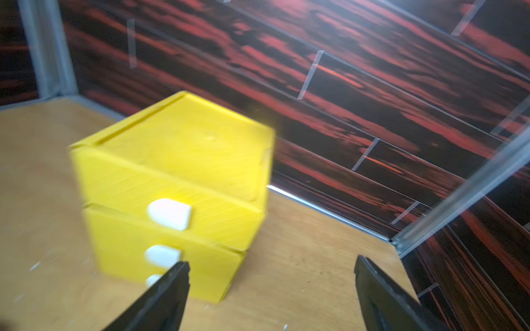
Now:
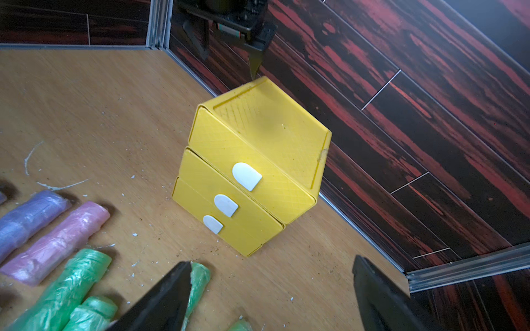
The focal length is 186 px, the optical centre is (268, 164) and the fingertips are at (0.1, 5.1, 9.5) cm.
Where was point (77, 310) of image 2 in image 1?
out of view
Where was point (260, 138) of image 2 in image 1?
[177, 161]
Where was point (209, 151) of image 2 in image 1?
[113, 199]
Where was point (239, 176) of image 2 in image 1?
[162, 217]
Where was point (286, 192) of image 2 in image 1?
[227, 215]
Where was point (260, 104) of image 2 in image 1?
[178, 122]
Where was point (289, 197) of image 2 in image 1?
[233, 219]
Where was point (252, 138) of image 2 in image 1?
[165, 165]
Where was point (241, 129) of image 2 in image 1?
[146, 158]
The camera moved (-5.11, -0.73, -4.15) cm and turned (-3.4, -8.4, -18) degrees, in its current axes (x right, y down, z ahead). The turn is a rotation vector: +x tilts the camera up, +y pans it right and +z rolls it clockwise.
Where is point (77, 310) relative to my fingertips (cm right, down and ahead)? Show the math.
In image 1: out of view, so can't triangulate
Estimated depth ≈ 21.1 cm
Right of the camera ≈ -21.7 cm
Down from the camera ≈ 15.6 cm
From the fingertips = (right, down, depth) - fingertips = (-21.7, 15.6, 21.1) - (0.1, 5.1, 9.5) = (-21.8, 10.5, 11.6) cm
If I closed now, would that point be between the fingertips? no
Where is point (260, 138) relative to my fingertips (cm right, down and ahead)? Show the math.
In image 1: (177, 161)
Lens distortion: small
Without the rotation = (177, 161) rotated by (3.4, 8.4, 18) degrees = (215, 128)
Shift in x = 215 - 260 = -45 px
Pixels from centre = 215 - 268 = -53 px
Depth = (focal length × move right - pixels from centre × move ahead) / shift = (186 × (-5.11) - (-53) × (-4.15)) / (-45) = (-950.46 - 219.95) / (-45) = -1170.41 / (-45) = 26.0 cm
Right of the camera ≈ -1.1 cm
Down from the camera ≈ -3.4 cm
From the fingertips = (right, down, depth) - fingertips = (-1.1, -3.4, 26.0) - (0.1, 5.1, 9.5) = (-1.2, -8.5, 16.5) cm
If I closed now, would that point be between the fingertips? no
